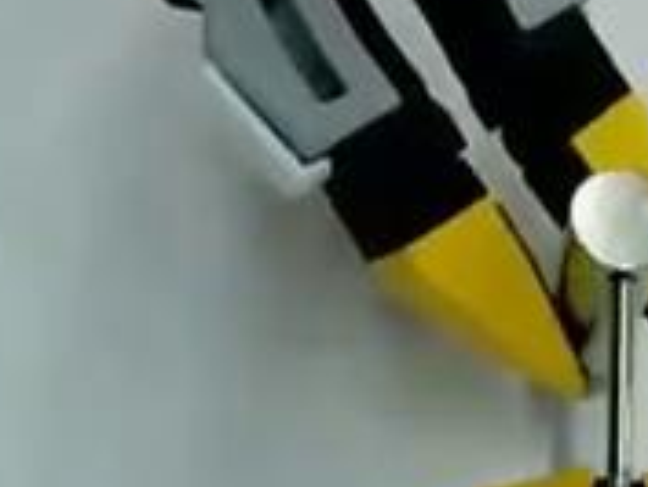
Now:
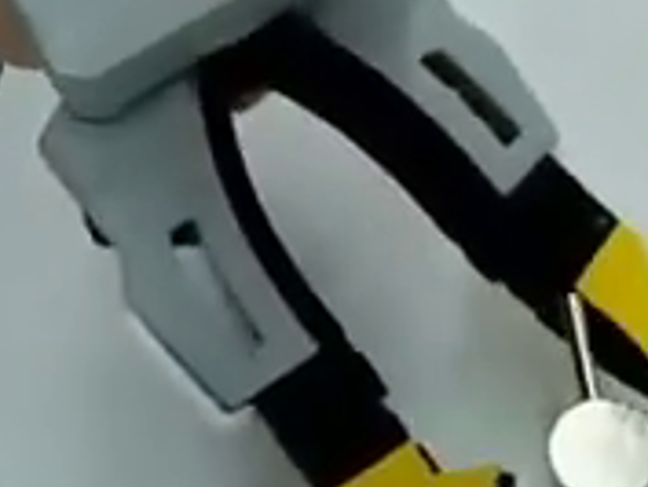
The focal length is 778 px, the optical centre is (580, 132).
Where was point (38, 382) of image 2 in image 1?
[53, 153]
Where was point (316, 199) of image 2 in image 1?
hidden
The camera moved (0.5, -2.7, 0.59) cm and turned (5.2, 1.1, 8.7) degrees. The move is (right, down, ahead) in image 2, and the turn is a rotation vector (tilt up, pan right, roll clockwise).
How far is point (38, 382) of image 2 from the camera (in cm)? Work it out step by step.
Same point in image 1: (53, 153)
Lens distortion: too large to triangulate
Depth ≈ 18.0 cm
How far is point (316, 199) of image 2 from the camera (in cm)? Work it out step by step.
Same point in image 1: hidden, so can't triangulate
Depth ≈ 23.5 cm
